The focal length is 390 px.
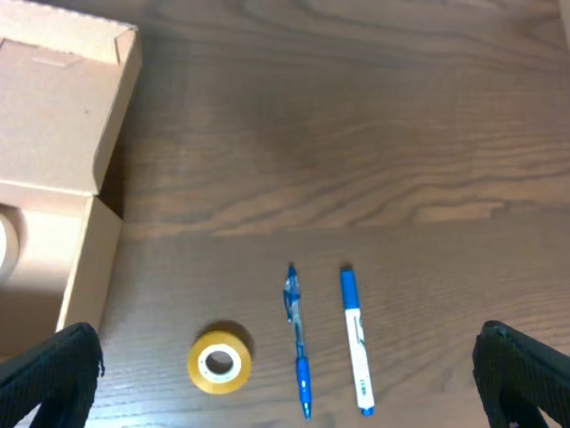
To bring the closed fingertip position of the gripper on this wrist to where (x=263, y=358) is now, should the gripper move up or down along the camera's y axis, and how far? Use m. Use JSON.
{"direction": "down", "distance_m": 0.106}

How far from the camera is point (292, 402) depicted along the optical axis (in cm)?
37.2

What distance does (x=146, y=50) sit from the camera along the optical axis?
413mm

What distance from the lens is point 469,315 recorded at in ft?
1.388

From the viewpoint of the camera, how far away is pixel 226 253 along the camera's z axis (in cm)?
38.7

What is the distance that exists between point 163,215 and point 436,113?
340mm

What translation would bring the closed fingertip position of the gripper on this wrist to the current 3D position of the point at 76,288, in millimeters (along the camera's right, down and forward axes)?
(-144, 17, 170)

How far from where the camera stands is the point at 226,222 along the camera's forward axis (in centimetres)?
39.4

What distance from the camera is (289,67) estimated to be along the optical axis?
1.449ft

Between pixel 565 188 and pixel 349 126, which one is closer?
pixel 349 126

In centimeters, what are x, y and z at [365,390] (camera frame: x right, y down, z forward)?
(7.8, 17.1, 37.3)

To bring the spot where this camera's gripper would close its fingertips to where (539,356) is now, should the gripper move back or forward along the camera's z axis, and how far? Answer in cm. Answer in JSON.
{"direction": "back", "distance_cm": 2.1}

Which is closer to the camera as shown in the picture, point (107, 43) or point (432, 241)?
point (107, 43)

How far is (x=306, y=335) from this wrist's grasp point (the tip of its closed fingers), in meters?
0.305

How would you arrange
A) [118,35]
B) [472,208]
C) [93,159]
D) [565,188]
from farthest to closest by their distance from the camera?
1. [565,188]
2. [472,208]
3. [118,35]
4. [93,159]

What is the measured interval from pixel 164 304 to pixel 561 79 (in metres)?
0.577

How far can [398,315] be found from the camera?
16.07 inches

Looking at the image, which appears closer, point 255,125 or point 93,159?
point 93,159

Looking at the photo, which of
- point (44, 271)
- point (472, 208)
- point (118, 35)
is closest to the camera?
point (118, 35)

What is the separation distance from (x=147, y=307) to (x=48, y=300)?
0.087 meters

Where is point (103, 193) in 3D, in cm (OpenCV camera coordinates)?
(-17.7, -2.0, 37.6)

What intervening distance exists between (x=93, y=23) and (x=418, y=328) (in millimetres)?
416

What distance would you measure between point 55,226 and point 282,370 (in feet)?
0.840

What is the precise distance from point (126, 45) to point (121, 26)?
0.65 inches

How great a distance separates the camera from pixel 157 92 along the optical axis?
1.335 feet

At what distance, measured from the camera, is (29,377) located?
0.233 ft

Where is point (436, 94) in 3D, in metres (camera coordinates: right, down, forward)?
(0.186, -0.147, 0.472)
